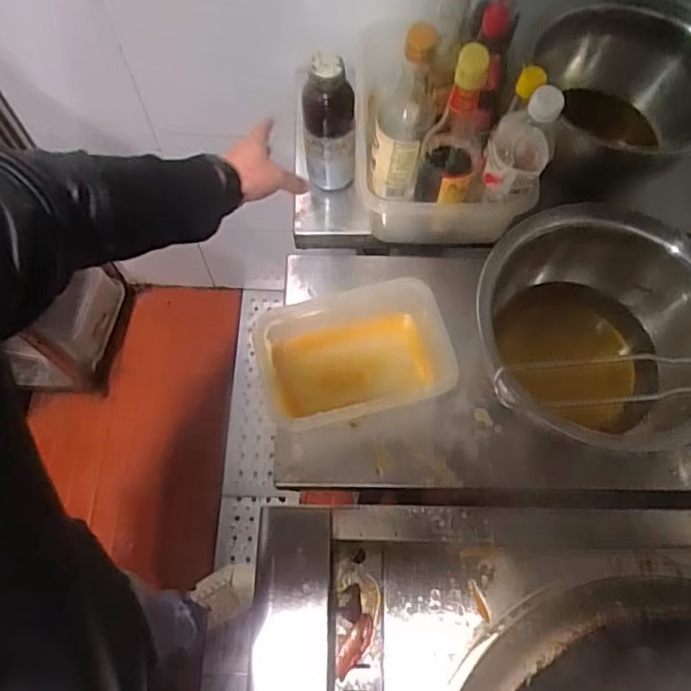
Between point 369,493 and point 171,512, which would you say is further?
point 171,512

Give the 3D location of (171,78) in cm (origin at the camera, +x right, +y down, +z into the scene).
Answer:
(-29.1, -44.6, 97.2)

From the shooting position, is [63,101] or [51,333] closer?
[63,101]

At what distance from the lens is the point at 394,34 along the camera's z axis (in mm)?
787

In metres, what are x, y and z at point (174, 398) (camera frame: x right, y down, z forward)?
(-0.463, 0.146, 1.565)

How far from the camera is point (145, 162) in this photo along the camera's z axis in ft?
1.848

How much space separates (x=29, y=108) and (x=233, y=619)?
3.708ft

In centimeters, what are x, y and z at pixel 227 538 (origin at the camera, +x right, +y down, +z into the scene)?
(-29.2, 47.9, 141.9)

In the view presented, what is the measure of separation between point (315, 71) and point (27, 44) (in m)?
0.613

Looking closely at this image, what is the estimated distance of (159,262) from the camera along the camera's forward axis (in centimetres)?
156.8

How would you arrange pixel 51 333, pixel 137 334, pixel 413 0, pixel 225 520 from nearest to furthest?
1. pixel 413 0
2. pixel 51 333
3. pixel 225 520
4. pixel 137 334

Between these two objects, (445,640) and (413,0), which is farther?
(413,0)

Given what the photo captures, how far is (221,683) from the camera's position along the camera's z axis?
128.1 cm

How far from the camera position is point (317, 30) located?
1099 mm

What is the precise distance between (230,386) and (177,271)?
0.348 m

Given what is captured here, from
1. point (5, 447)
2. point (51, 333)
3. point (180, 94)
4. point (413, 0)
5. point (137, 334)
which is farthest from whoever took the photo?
point (137, 334)

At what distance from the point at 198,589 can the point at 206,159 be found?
3.360 ft

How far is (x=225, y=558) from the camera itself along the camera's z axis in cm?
140.6

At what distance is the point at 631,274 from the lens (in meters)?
0.660

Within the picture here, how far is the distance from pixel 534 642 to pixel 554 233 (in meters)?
0.437

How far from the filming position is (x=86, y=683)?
0.334 meters

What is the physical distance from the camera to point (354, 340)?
0.695 metres

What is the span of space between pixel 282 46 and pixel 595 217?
0.538 meters
